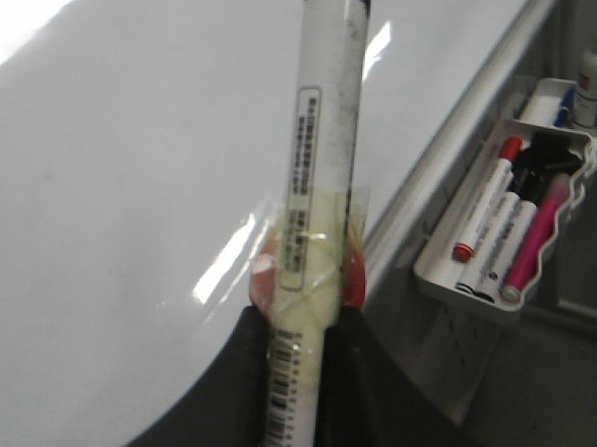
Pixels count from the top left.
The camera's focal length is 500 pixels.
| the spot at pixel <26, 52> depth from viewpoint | 20.9 cm |
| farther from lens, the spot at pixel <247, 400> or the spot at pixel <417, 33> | the spot at pixel <417, 33> |
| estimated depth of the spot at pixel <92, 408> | 19.5 cm |
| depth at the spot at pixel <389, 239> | 25.5 cm |
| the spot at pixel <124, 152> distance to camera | 21.6 cm |
